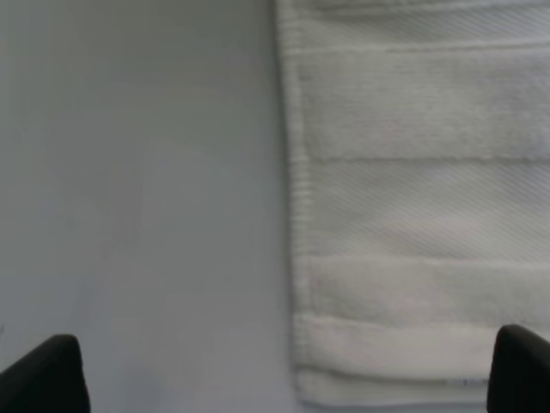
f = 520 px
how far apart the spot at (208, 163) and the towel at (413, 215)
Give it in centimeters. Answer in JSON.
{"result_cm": 6.1}

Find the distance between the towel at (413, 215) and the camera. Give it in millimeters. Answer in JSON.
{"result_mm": 152}

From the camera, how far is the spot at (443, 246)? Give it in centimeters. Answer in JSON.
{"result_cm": 15.3}

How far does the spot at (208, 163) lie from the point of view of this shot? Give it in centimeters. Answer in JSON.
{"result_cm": 15.3}

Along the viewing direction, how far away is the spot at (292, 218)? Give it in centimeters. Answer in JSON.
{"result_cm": 15.4}

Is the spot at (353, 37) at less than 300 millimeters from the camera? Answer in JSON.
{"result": true}

